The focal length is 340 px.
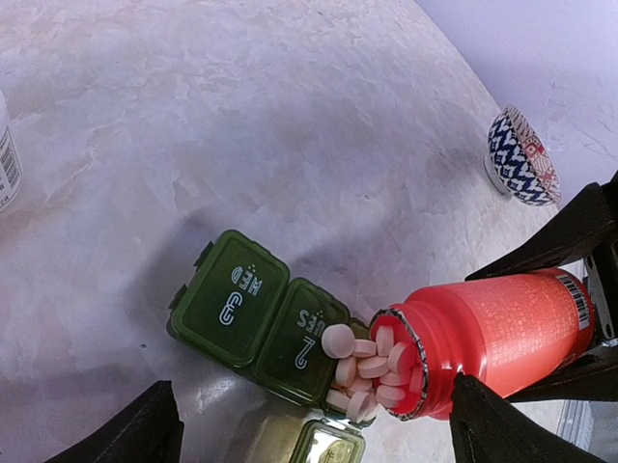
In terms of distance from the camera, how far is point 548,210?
1.423 ft

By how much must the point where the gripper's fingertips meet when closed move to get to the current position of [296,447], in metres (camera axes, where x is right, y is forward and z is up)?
(-0.006, 0.009, -0.025)

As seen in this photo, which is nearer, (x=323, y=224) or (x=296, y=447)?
(x=296, y=447)

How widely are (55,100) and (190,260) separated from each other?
0.097 meters

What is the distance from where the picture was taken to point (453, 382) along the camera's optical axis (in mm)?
93

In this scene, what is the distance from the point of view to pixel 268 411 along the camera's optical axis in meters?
0.120

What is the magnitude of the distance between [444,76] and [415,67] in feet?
0.231

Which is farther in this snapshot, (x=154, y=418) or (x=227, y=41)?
(x=227, y=41)

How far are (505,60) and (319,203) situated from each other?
0.559 metres

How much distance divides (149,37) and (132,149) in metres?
0.079

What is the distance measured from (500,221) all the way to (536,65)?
1.286 feet

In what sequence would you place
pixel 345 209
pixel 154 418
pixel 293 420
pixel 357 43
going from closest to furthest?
1. pixel 154 418
2. pixel 293 420
3. pixel 345 209
4. pixel 357 43

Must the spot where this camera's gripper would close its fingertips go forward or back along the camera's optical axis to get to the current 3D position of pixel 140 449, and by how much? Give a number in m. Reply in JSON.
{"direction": "back", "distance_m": 0.025}

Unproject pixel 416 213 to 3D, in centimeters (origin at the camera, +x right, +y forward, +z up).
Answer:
(7.1, 21.9, 1.2)

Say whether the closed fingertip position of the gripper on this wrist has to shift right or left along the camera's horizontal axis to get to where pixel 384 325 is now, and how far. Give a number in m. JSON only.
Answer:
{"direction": "right", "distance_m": 0.024}

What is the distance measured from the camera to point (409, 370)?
0.099 m

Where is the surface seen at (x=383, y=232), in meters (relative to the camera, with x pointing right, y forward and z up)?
(0.043, 0.194, 0.000)

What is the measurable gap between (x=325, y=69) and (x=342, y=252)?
140mm

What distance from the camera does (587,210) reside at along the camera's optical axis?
110mm

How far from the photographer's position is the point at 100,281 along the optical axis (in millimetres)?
105

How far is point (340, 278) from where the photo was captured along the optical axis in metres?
0.165

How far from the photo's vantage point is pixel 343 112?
21.7 centimetres

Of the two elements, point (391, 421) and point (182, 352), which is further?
point (391, 421)

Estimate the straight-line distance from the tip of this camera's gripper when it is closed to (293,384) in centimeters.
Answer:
1.3

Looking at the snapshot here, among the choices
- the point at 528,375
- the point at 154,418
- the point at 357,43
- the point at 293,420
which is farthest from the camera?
the point at 357,43

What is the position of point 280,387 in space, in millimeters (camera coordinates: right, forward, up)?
(-10, 103, -50)

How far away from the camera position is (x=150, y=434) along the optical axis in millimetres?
75
